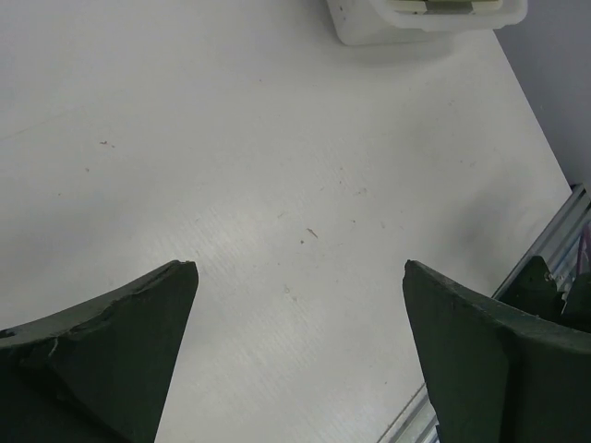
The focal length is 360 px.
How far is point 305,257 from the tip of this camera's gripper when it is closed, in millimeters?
236

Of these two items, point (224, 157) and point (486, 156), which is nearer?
point (224, 157)

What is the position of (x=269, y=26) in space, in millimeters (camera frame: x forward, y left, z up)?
(401, 30, 222)

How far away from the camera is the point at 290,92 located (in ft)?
1.320

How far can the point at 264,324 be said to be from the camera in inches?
14.01

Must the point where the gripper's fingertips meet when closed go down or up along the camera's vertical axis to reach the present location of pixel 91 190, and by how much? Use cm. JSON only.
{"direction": "up", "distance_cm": 4.7}

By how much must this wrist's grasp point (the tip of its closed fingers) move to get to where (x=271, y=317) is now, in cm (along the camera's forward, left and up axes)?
(21.0, 2.5, -7.3)

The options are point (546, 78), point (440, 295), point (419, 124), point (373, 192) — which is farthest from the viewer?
point (546, 78)

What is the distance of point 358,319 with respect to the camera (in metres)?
0.405

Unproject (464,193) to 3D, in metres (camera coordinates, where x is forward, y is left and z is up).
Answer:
(0.508, -0.237, 0.045)

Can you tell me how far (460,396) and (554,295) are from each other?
0.489m

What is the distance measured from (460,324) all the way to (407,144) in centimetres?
41.1

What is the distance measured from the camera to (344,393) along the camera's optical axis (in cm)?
38.7

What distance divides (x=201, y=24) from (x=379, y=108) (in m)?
0.229

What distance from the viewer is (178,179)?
33.7cm

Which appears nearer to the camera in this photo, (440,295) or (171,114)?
(440,295)

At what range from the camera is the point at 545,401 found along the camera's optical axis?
0.062 meters

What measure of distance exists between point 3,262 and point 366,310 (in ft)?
1.113

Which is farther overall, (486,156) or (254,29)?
(486,156)

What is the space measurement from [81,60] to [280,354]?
326mm

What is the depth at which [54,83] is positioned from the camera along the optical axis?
0.988ft

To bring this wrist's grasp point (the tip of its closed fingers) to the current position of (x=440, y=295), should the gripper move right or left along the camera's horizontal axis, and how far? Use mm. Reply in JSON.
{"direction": "right", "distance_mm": 44}

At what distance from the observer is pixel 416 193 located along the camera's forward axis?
467 mm

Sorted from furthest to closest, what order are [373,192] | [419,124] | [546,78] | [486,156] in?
1. [546,78]
2. [486,156]
3. [419,124]
4. [373,192]

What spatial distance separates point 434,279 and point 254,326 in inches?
10.29

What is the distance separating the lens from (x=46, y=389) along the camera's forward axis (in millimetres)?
66

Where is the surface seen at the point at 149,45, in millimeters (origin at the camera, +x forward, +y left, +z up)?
(340, 139, 170)
